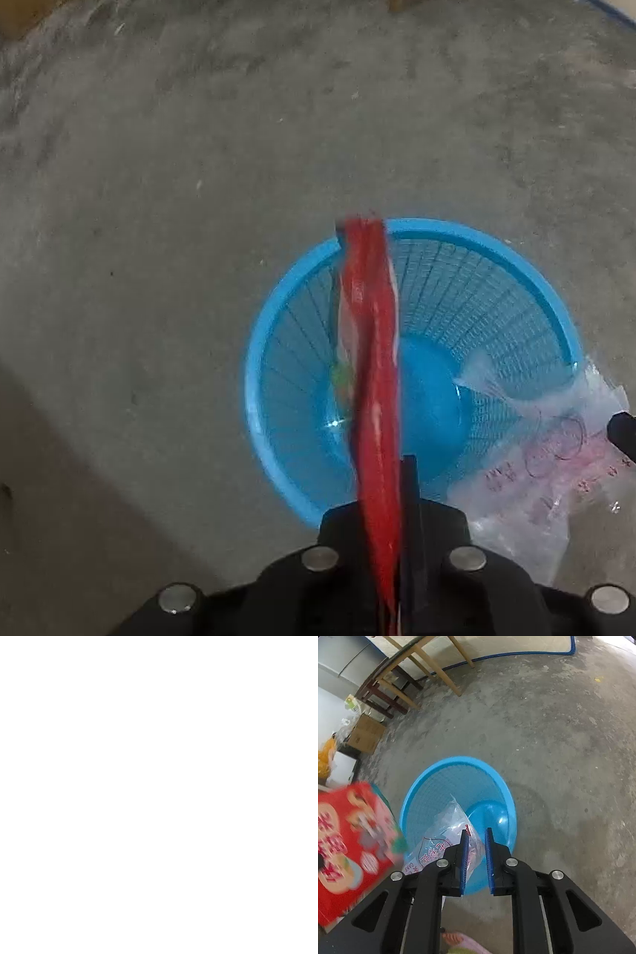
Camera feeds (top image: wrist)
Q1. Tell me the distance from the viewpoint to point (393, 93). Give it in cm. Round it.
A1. approximately 62 centimetres

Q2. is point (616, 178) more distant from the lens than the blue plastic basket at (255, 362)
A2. yes

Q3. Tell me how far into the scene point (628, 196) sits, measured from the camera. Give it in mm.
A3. approximately 562 millimetres

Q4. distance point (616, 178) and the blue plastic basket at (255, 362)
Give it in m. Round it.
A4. approximately 0.61 metres

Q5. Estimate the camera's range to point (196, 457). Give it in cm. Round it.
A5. approximately 50 centimetres

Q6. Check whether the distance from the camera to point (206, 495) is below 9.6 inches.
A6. no

